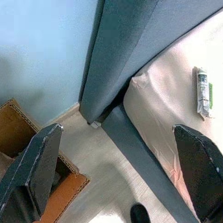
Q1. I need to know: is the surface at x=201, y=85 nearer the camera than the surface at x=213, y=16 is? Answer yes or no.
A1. Yes.

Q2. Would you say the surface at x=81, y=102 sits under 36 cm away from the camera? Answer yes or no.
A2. No.

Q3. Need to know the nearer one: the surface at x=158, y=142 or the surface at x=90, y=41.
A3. The surface at x=90, y=41.

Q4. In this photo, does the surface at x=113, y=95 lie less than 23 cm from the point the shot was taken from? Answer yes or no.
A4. No.

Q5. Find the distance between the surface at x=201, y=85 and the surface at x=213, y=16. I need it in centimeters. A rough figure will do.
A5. 31 cm.

